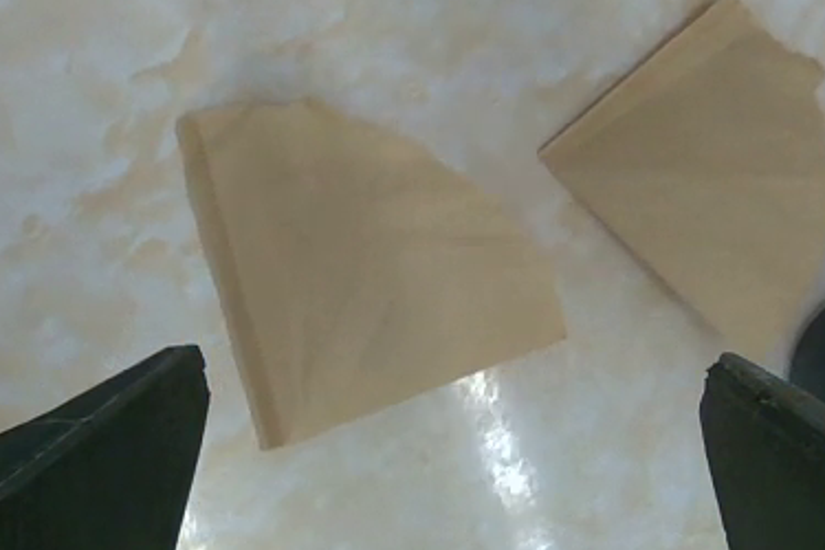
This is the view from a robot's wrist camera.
Tell me if the brown paper filter @ 375,280 would slide into a 5 centimeters opening without touching the sides. Answer in JSON.
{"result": false}
